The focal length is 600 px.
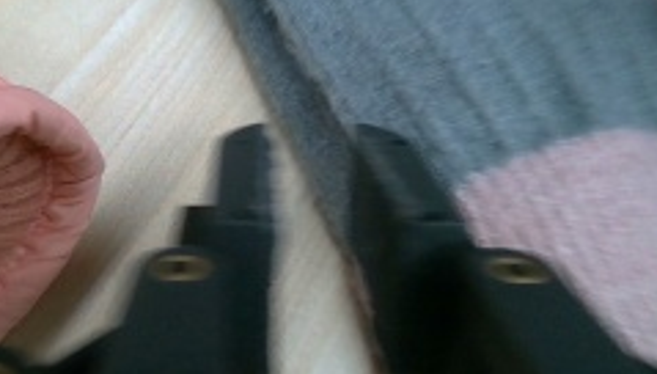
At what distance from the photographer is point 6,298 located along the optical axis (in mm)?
107

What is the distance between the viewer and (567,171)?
14.3 cm

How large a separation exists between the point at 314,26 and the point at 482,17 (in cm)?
5.2

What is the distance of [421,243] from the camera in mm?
79

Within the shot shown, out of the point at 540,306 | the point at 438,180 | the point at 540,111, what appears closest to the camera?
the point at 540,306

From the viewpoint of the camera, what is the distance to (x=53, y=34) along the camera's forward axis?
137mm

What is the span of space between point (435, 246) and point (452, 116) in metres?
0.066

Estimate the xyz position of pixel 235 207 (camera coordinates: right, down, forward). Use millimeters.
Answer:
(-13, 3, 80)

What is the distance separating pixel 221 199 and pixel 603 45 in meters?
0.139

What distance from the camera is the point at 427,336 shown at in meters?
0.083

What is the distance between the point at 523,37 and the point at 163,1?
97 mm

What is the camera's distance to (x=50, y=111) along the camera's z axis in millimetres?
90

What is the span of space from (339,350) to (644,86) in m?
0.115

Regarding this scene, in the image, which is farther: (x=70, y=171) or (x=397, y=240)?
(x=70, y=171)

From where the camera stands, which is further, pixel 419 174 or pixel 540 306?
pixel 419 174

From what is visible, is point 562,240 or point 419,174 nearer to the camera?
point 419,174

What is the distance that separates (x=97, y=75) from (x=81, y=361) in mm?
90

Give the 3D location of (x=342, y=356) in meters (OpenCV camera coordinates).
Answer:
(0.003, 0.037, 0.135)

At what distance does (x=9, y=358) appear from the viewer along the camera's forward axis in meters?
0.059

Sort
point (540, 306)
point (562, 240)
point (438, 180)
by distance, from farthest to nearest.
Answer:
point (562, 240), point (438, 180), point (540, 306)

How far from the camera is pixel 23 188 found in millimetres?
101

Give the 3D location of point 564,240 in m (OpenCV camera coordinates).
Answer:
(0.048, 0.011, 0.129)

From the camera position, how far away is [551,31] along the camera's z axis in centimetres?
17.1
